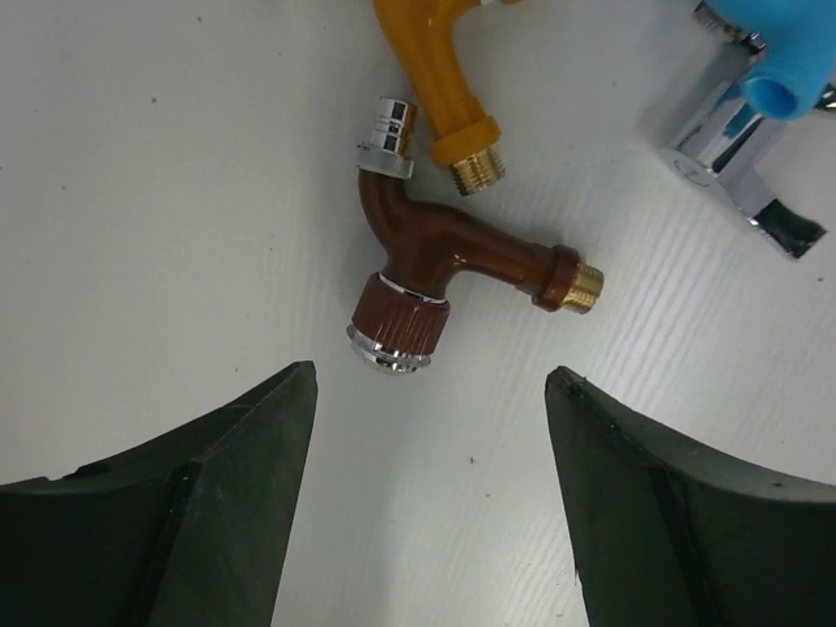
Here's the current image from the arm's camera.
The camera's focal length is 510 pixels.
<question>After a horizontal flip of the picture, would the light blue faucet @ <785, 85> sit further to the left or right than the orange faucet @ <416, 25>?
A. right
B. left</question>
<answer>B. left</answer>
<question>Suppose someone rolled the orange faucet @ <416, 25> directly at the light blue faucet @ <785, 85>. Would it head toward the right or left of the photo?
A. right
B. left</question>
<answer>A. right</answer>
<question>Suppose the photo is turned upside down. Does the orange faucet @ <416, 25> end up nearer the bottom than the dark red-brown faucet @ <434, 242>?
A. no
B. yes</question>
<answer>B. yes</answer>
